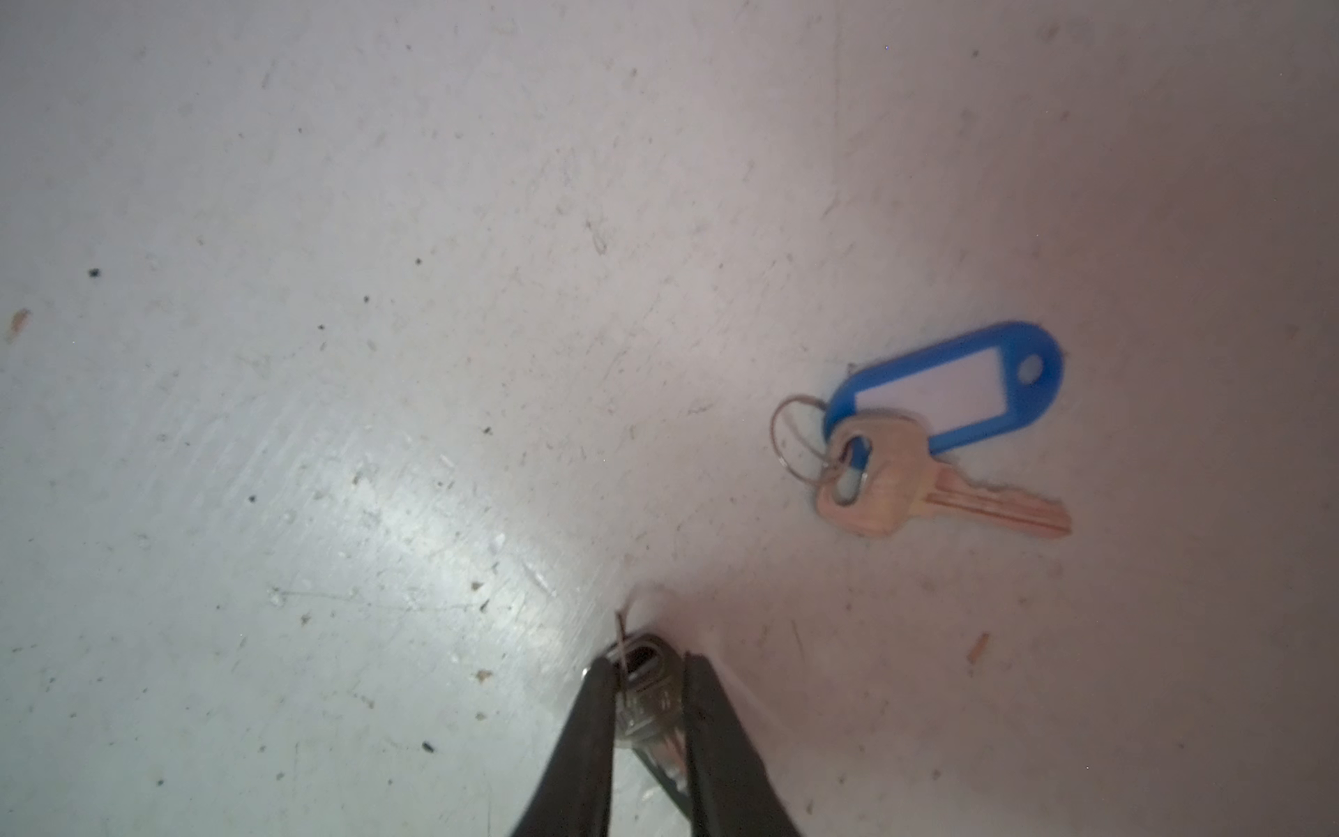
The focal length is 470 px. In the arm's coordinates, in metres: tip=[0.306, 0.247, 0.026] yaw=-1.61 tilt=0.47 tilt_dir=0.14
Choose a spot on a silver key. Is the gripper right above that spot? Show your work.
Silver key: pixel (645, 699)
Where the gripper would land: (642, 650)
Gap right in the image: about 0.001 m
Gap up in the image: about -0.010 m
Image right, in the arm's axes = (cos(yaw), sin(yaw)) = (cos(-1.61), sin(-1.61)) = (-0.039, -0.999)
Image up, in the arm's axes = (-sin(yaw), cos(yaw)) = (0.999, -0.039)
Move = gap right * image right + gap up * image up = 0.001 * (-0.039, -0.999) + (-0.010) * (0.999, -0.039) = (-0.010, -0.001) m
Goal = tip + move = (0.306, 0.247) + (-0.010, -0.001) = (0.296, 0.246) m
Length of the move = sqrt((-0.010)^2 + (-0.001)^2) = 0.010 m
Lined up (within 0.02 m)? 0.010 < 0.02, so yes
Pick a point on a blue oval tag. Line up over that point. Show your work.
Blue oval tag: pixel (964, 377)
Where the gripper would land: (642, 650)
Gap right in the image: about 0.071 m
Gap up in the image: about 0.058 m
Image right, in the arm's axes = (cos(yaw), sin(yaw)) = (cos(-1.61), sin(-1.61)) = (-0.039, -0.999)
Image up, in the arm's axes = (-sin(yaw), cos(yaw)) = (0.999, -0.039)
Move = gap right * image right + gap up * image up = 0.071 * (-0.039, -0.999) + 0.058 * (0.999, -0.039) = (0.055, -0.073) m
Goal = tip + move = (0.306, 0.247) + (0.055, -0.073) = (0.361, 0.174) m
Length of the move = sqrt(0.055^2 + (-0.073)^2) = 0.091 m
Lined up before the move (within 0.02 m)? 0.091 >= 0.02, so no
